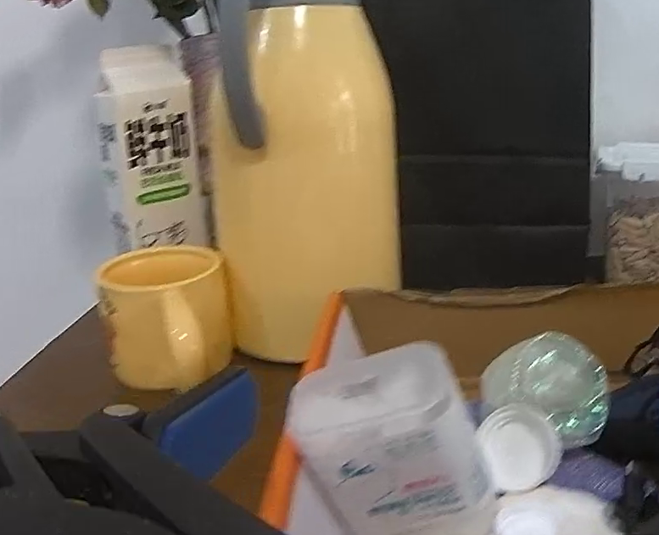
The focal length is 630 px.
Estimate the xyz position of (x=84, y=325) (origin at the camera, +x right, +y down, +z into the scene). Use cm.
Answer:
(-22.7, 5.5, 55.2)

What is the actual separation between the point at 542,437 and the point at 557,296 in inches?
5.20

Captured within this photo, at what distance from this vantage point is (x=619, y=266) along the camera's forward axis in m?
0.532

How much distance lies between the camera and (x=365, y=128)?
0.435 meters

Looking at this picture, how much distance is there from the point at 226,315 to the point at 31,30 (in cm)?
50.6

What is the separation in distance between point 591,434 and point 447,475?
10.6cm

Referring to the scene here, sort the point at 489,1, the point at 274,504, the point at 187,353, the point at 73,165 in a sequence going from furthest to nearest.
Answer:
the point at 73,165, the point at 489,1, the point at 187,353, the point at 274,504

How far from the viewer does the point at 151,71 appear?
0.524m

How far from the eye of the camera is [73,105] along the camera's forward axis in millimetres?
718

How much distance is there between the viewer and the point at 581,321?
38.3 cm

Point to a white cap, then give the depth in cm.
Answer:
(515, 447), 27.5 cm

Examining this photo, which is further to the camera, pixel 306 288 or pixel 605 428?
pixel 306 288

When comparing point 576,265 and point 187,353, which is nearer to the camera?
point 187,353

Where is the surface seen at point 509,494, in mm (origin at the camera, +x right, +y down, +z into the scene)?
(78, 105, 268)

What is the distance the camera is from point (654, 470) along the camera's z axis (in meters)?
0.267

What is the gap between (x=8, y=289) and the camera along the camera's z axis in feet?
2.688

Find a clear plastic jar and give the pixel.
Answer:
(393, 432)

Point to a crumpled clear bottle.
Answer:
[550, 377]

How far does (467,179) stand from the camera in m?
0.549

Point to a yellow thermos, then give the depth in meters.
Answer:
(304, 157), 0.419 meters

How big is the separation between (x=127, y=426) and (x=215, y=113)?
366 mm

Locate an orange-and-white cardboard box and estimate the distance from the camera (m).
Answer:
(329, 341), 0.339 m
